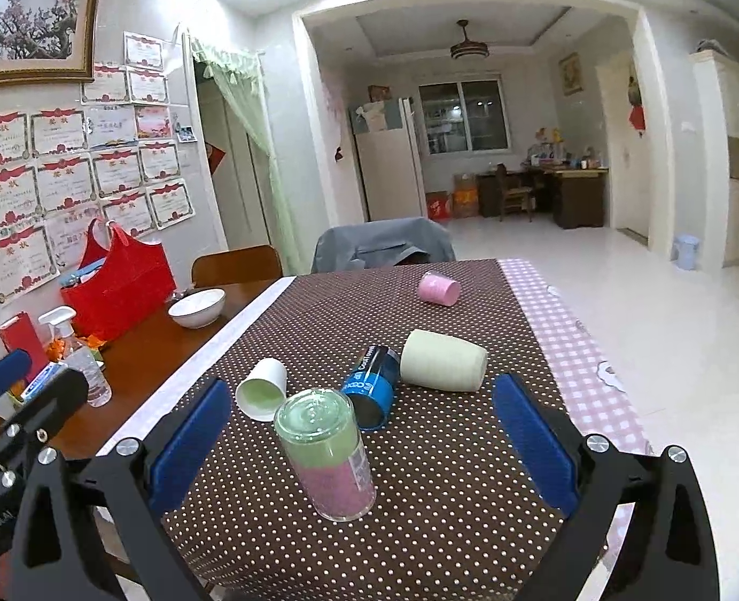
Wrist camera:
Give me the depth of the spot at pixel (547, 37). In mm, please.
about 2813 mm
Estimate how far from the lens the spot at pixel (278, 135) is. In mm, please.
about 2300 mm
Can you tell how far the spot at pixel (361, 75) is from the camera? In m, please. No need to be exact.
about 4.00 m
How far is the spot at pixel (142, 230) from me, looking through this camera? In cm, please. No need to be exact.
about 113 cm
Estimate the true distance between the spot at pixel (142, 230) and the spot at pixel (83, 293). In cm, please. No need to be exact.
about 54 cm
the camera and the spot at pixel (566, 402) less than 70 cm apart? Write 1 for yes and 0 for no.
1
